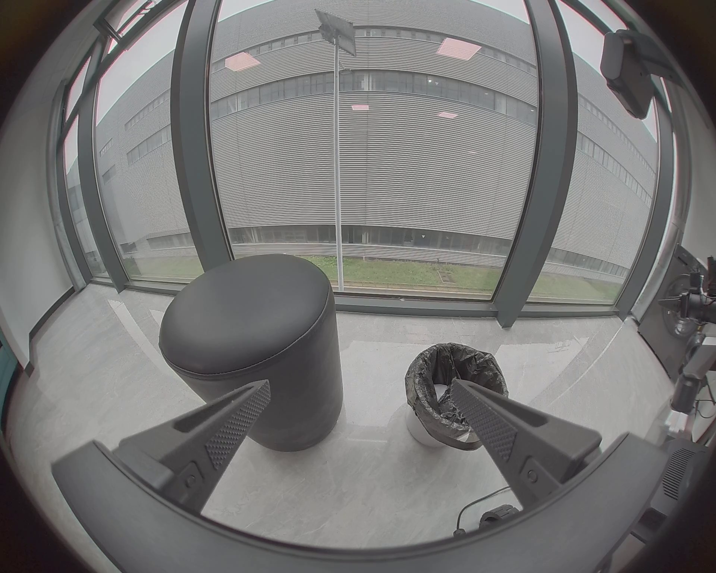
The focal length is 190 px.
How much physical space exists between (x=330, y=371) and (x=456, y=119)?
89.6 cm

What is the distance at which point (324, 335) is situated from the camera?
28.5 cm

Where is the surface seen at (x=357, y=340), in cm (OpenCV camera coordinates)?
(-0.4, 22.0, 78.6)

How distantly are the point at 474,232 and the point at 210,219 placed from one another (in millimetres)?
1188

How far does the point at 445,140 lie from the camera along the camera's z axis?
1.888ft

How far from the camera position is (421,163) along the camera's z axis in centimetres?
63.7

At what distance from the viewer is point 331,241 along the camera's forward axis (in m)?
0.840

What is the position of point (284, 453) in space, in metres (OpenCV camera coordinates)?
(-0.204, 0.457, 0.413)

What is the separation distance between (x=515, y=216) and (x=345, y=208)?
762 mm

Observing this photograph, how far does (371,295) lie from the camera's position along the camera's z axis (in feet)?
3.153

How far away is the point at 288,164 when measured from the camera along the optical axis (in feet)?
2.187

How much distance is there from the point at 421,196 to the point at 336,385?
2.358 feet

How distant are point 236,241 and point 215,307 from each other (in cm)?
76.5

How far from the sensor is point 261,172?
2.243 ft

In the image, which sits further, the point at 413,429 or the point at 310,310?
the point at 413,429

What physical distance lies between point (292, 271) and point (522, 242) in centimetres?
93.6

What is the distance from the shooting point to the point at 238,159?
0.646 metres

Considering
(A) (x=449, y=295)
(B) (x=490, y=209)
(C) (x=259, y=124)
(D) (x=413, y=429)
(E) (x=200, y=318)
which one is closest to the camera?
(E) (x=200, y=318)

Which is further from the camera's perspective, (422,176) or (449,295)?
(449,295)

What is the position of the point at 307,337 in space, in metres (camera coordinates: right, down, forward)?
(-0.067, 0.065, 0.244)

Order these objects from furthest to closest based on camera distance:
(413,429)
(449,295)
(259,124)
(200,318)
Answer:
(449,295)
(259,124)
(413,429)
(200,318)

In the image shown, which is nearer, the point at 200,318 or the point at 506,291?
the point at 200,318

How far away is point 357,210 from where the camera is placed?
758 mm
